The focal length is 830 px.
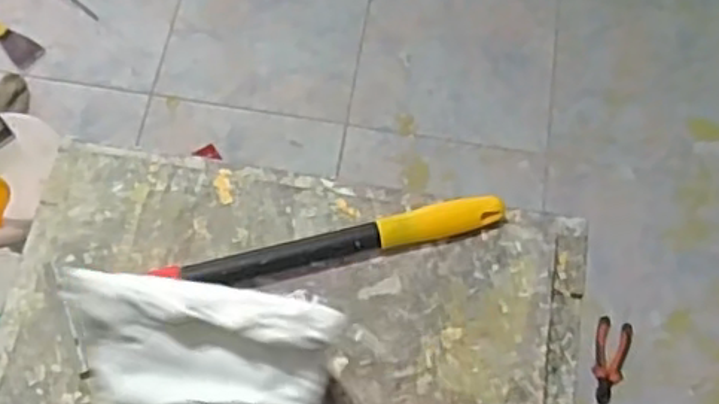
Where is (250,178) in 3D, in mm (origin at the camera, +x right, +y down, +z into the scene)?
(-92, -20, 697)

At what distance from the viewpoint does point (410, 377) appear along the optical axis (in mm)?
623

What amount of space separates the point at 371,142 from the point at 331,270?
105.0 centimetres

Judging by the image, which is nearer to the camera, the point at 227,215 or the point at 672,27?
the point at 227,215

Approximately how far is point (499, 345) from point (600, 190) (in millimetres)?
1130

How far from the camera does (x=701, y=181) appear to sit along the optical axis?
1691mm

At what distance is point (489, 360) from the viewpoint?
632 mm

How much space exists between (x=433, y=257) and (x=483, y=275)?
0.135 feet

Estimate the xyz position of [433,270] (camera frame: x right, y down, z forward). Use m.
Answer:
(0.059, 0.054, 0.661)

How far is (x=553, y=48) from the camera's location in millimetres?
1825

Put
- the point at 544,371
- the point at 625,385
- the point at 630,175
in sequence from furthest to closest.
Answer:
the point at 630,175 > the point at 625,385 > the point at 544,371

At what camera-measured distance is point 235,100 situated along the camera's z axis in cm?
176.8

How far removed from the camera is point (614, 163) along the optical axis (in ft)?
5.633

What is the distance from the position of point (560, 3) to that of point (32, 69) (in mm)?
1180

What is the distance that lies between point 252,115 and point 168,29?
302 mm

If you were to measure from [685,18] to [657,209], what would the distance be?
1.594 feet

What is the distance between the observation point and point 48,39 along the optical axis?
1824 millimetres

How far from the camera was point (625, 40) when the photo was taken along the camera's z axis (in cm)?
183.6

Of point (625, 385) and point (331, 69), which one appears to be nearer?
point (625, 385)

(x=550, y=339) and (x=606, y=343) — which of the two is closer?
(x=550, y=339)

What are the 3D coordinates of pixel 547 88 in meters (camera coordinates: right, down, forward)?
(0.399, -0.241, 1.790)

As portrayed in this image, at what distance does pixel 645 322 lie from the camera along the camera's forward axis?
1.571 metres

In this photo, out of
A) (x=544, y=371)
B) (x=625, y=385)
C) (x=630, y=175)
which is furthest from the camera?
(x=630, y=175)
